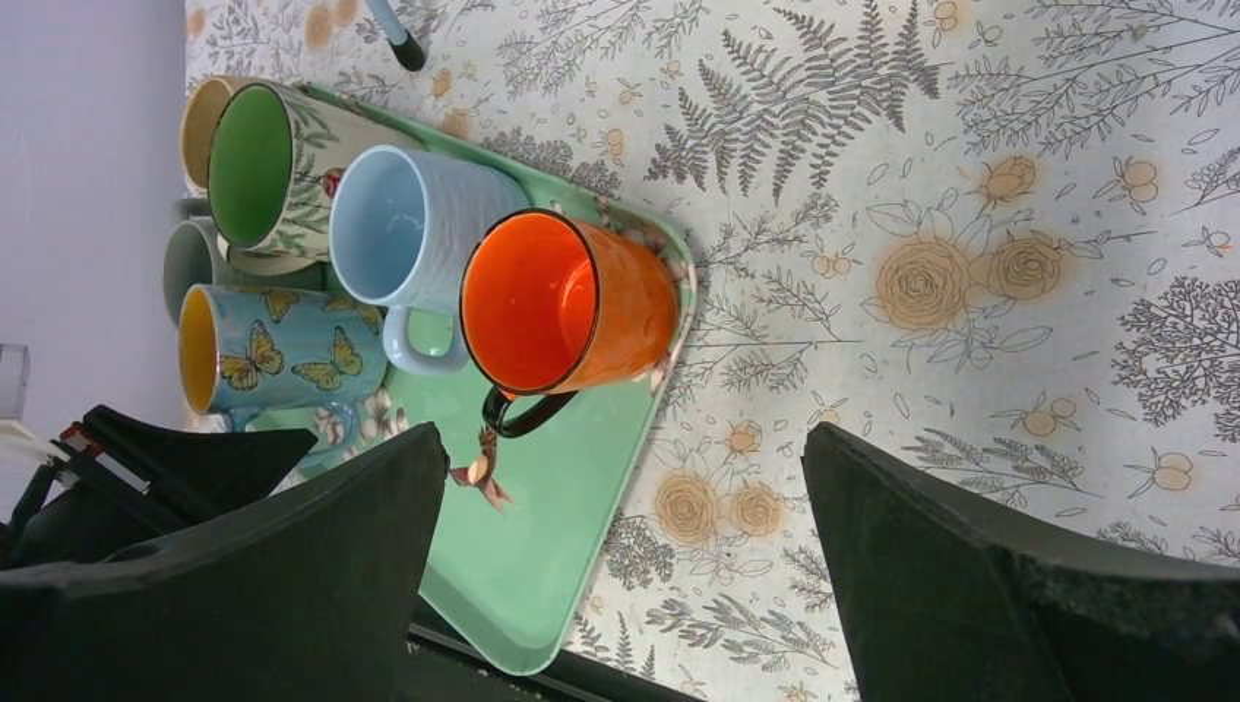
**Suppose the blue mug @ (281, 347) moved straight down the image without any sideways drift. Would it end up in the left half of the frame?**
yes

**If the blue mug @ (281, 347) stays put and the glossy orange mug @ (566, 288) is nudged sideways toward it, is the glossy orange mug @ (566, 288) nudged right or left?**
left

